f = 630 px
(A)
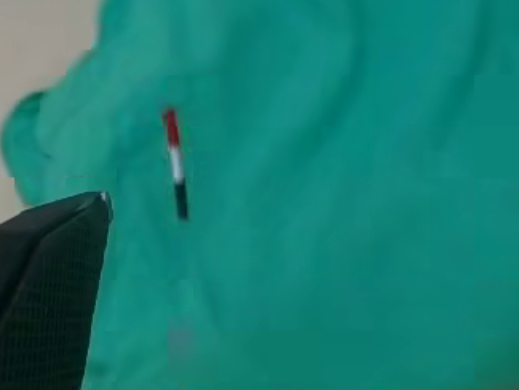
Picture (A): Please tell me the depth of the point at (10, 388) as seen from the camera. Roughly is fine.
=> 7 centimetres
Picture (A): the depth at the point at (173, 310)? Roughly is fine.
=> 17 centimetres
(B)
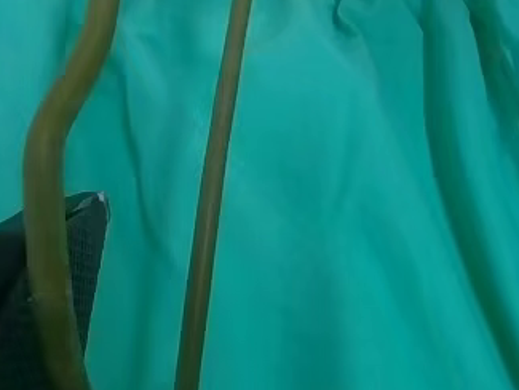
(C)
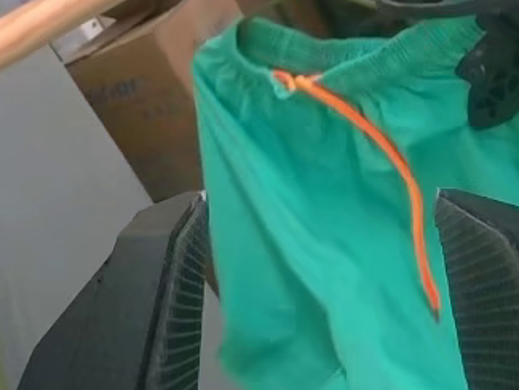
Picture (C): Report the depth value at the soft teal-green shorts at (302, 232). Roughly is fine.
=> 36 centimetres
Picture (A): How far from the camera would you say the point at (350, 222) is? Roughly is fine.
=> 17 centimetres
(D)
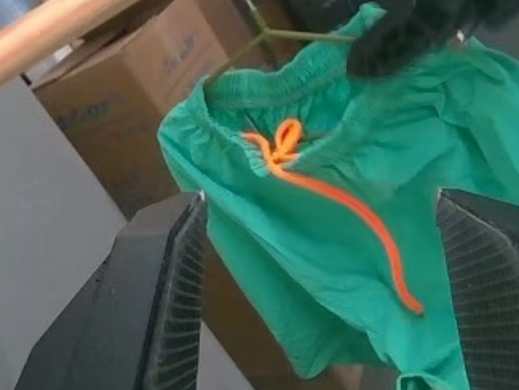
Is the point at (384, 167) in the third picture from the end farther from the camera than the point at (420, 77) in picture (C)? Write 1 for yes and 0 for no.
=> 0
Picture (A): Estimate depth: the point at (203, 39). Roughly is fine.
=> 21 centimetres
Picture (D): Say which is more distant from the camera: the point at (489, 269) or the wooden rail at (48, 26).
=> The wooden rail at (48, 26)
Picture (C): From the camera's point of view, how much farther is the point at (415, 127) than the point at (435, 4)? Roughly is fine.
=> 6 centimetres
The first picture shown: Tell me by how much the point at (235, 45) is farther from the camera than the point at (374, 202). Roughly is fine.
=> 3 centimetres
